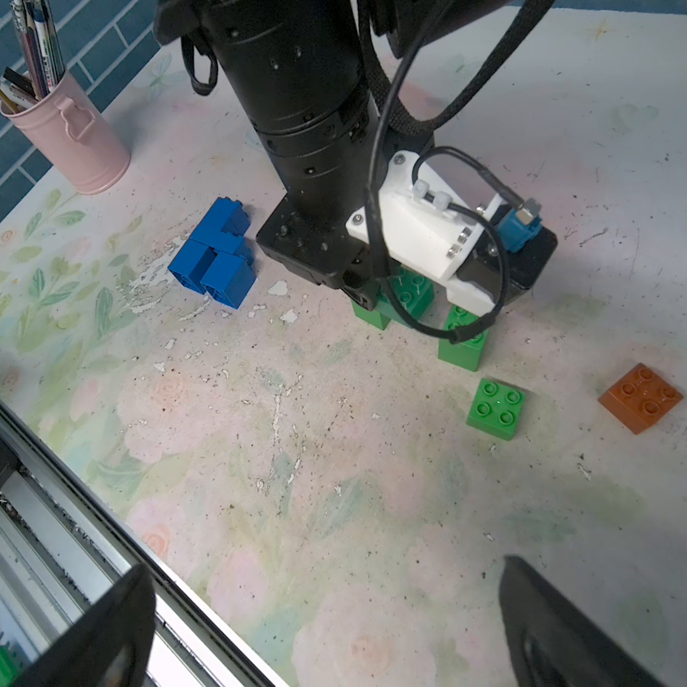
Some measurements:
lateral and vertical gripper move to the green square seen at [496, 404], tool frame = 0.128 metres to the right, 0.067 metres down
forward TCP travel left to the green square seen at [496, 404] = 0.174 metres
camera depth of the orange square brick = 0.257 metres
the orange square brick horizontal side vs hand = right
